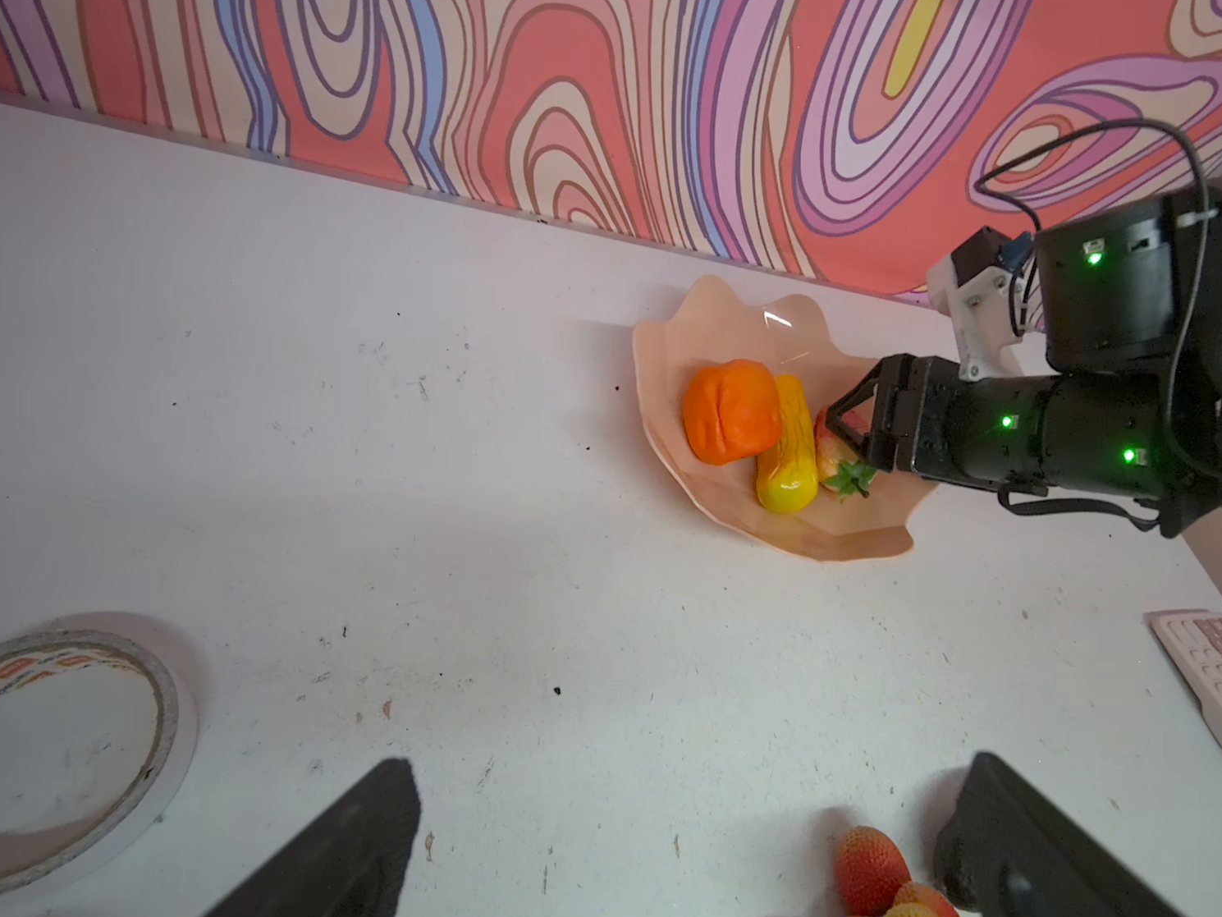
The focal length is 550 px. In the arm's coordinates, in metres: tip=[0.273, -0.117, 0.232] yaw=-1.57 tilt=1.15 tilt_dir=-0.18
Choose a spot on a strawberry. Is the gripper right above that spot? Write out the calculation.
Strawberry: at (869, 866)
Spot straight below the gripper: (506, 885)
Error right in the picture ≈ 0.182 m
Error up in the picture ≈ 0.006 m
Picture right, in the arm's axes = (cos(yaw), sin(yaw)) = (cos(-1.57), sin(-1.57)) = (0.001, -1.000)
Picture up, in the arm's axes = (-sin(yaw), cos(yaw)) = (1.000, 0.001)
Move = error right × picture right + error up × picture up = 0.182 × (0.001, -1.000) + 0.006 × (1.000, 0.001) = (0.006, -0.182) m
Target = tip + move = (0.273, -0.117) + (0.006, -0.182) = (0.279, -0.299) m
Distance to move = √(0.006² + (-0.182)²) = 0.182 m
Lined up (within 0.02 m)? 0.182 ≥ 0.02, so no
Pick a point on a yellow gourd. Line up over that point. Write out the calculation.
Yellow gourd: at (787, 465)
Spot straight below the gripper: (506, 885)
Error right in the picture ≈ 0.153 m
Error up in the picture ≈ 0.234 m
Picture right, in the arm's axes = (cos(yaw), sin(yaw)) = (cos(-1.57), sin(-1.57)) = (0.001, -1.000)
Picture up, in the arm's axes = (-sin(yaw), cos(yaw)) = (1.000, 0.001)
Move = error right × picture right + error up × picture up = 0.153 × (0.001, -1.000) + 0.234 × (1.000, 0.001) = (0.234, -0.153) m
Target = tip + move = (0.273, -0.117) + (0.234, -0.153) = (0.507, -0.270) m
Distance to move = √(0.234² + (-0.153)²) = 0.280 m
Lined up to begin with (within 0.02 m)? 0.280 ≥ 0.02, so no
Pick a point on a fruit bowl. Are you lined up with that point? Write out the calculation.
Fruit bowl: at (716, 329)
Spot straight below the gripper: (506, 885)
Error right in the picture ≈ 0.103 m
Error up in the picture ≈ 0.357 m
Picture right, in the arm's axes = (cos(yaw), sin(yaw)) = (cos(-1.57), sin(-1.57)) = (0.001, -1.000)
Picture up, in the arm's axes = (-sin(yaw), cos(yaw)) = (1.000, 0.001)
Move = error right × picture right + error up × picture up = 0.103 × (0.001, -1.000) + 0.357 × (1.000, 0.001) = (0.357, -0.103) m
Target = tip + move = (0.273, -0.117) + (0.357, -0.103) = (0.630, -0.220) m
Distance to move = √(0.357² + (-0.103)²) = 0.372 m
Lined up (within 0.02 m)? 0.372 ≥ 0.02, so no
